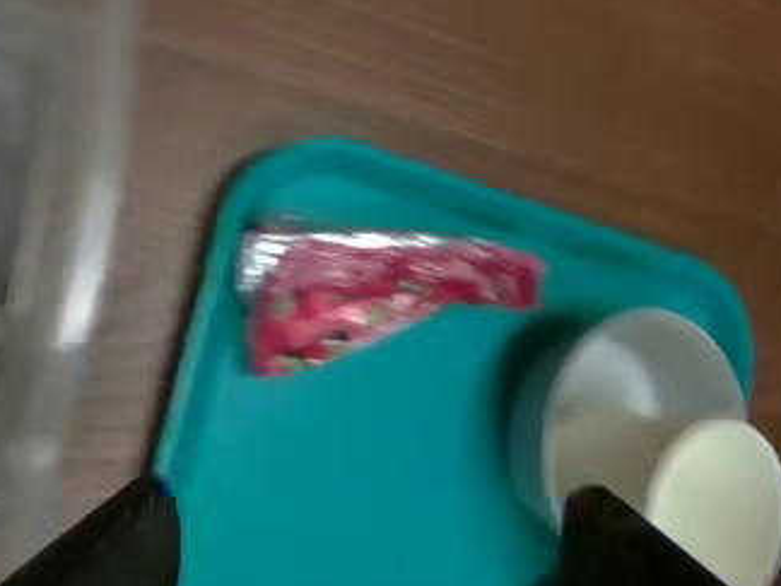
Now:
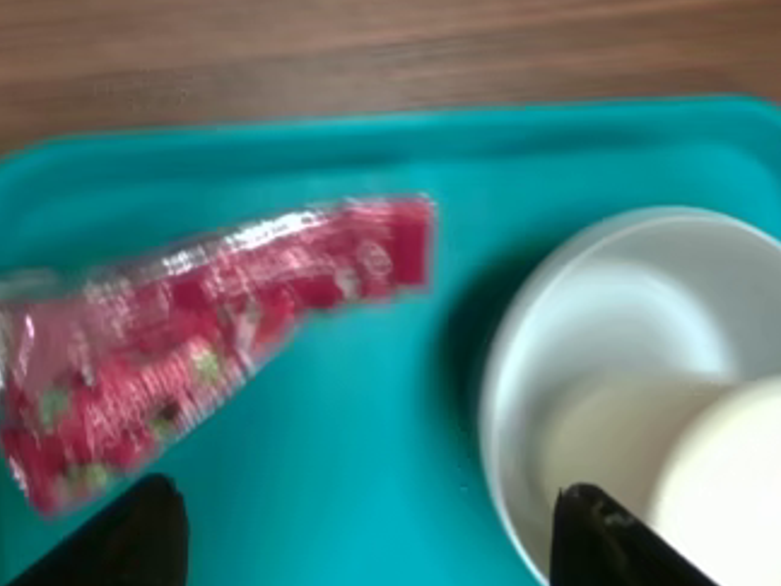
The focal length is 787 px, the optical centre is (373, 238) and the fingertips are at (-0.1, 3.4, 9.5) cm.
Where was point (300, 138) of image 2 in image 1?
[466, 192]
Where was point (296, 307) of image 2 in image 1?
[449, 297]
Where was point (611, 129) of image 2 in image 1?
[635, 257]
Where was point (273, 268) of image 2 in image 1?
[446, 269]
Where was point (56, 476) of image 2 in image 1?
[271, 352]
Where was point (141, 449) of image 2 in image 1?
[319, 354]
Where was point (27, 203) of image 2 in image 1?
[307, 171]
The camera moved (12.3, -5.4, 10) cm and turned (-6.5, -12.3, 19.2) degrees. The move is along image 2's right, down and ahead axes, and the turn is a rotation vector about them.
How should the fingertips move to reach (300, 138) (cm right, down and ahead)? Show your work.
In image 1: (466, 192)
Lens distortion: small
With the camera's turn undone = (466, 192) rotated by (6.5, 12.3, -19.2) degrees = (607, 39)
Disparity in x = 607 − 300 = 307 px
Pixels from centre = 607 − 373 = 234 px
Depth = (focal length × move right − pixels from centre × move ahead) / disparity = (787 × 12.3 − 234 × 10) / 307 = (9680.1 − 2340) / 307 = 7340.1 / 307 = 23.9 cm
Right of the camera = (x − centre x) × depth / focal length = (300 − 373) × 23.9 / 787 = -2.2 cm
Down from the camera = (y − centre y) × depth / focal length = (138 − 238) × 23.9 / 787 = -3.0 cm
From the fingertips = (right, down, depth) − fingertips = (-2.2, -3.0, 23.9) − (-0.1, 3.4, 9.5) = (-2.1, -6.4, 14.4) cm
Between the fingers? no
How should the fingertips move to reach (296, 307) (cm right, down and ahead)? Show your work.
In image 1: (449, 297)
Lens distortion: small
With the camera's turn undone = (449, 297) rotated by (6.5, 12.3, -19.2) degrees = (624, 151)
Disparity in x = 624 − 296 = 328 px
Pixels from centre = 624 − 373 = 251 px
Depth = (focal length × move right − pixels from centre × move ahead) / disparity = (787 × 12.3 − 251 × 10) / 328 = (9680.1 − 2510) / 328 = 7170.1 / 328 = 21.9 cm
Right of the camera = (x − centre x) × depth / focal length = (296 − 373) × 21.9 / 787 = -2.1 cm
Down from the camera = (y − centre y) × depth / focal length = (307 − 238) × 21.9 / 787 = 1.9 cm
From the fingertips = (right, down, depth) − fingertips = (-2.1, 1.9, 21.9) − (-0.1, 3.4, 9.5) = (-2.0, -1.5, 12.4) cm
Between the fingers? no
